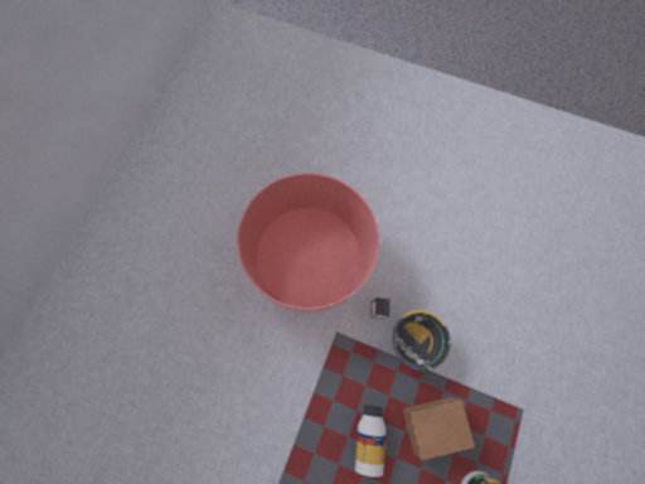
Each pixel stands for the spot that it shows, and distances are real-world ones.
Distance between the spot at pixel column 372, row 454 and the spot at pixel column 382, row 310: 21.7cm
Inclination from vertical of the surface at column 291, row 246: 90 deg
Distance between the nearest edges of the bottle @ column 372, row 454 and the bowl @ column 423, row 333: 8.0cm
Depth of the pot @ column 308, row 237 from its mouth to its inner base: 12.2cm
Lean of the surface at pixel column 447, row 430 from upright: 90 deg
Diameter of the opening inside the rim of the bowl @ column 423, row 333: 8.8cm
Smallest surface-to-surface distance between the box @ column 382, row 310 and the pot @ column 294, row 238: 3.3cm
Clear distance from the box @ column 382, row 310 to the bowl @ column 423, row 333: 1.6cm
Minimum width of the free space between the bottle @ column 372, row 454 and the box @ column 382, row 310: 14.4cm
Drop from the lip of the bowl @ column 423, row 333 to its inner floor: 4.2cm
